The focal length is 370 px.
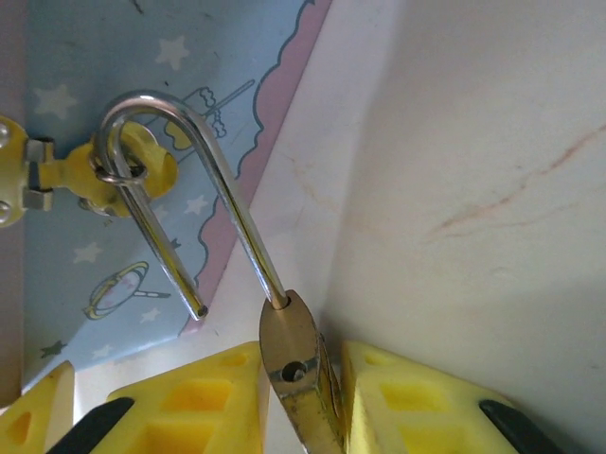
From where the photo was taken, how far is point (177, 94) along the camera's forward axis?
0.07 metres

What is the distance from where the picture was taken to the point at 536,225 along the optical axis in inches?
2.47

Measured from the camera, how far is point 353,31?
0.275ft

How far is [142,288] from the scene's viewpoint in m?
0.10

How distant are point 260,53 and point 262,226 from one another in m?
0.05

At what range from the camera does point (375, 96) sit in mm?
82

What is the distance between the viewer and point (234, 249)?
125 mm

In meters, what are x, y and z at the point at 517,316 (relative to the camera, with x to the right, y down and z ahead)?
(0.039, 0.016, 0.066)

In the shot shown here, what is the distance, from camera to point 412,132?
0.08m

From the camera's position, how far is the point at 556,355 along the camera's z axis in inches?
2.47

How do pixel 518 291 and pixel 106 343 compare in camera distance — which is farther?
pixel 106 343

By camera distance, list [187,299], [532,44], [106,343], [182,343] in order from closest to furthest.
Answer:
[532,44] < [187,299] < [106,343] < [182,343]

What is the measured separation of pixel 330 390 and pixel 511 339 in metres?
0.04

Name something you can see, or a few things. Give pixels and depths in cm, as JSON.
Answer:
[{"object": "cream bench", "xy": [473, 143], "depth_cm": 6.8}, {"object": "tiny brass-gold padlock", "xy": [298, 374], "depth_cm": 7.8}]

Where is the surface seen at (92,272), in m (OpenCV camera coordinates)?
(-0.049, 0.011, 0.086)

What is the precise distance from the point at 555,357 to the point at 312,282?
5.7 centimetres

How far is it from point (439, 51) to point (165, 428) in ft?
0.27

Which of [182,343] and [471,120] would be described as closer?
[471,120]
